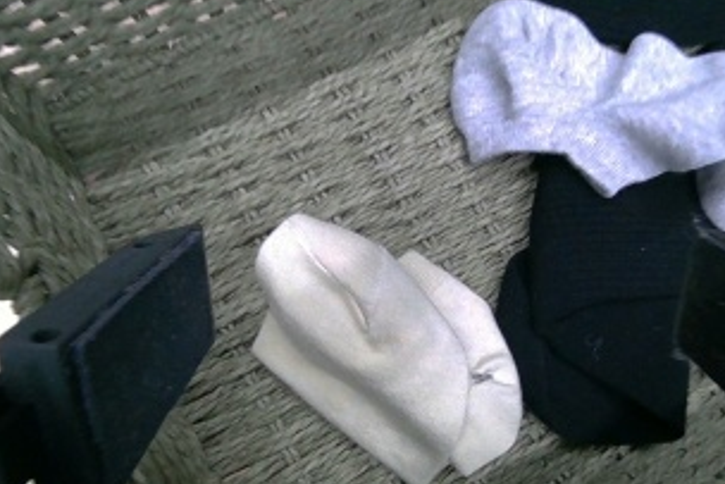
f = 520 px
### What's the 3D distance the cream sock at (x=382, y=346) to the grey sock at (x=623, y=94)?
Looks like 130 mm.

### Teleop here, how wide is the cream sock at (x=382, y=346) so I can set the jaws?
Something like 67 mm.

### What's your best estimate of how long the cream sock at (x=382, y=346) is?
I'd put the cream sock at (x=382, y=346) at 104 mm.

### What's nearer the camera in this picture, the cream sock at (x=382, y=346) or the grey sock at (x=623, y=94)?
That's the cream sock.

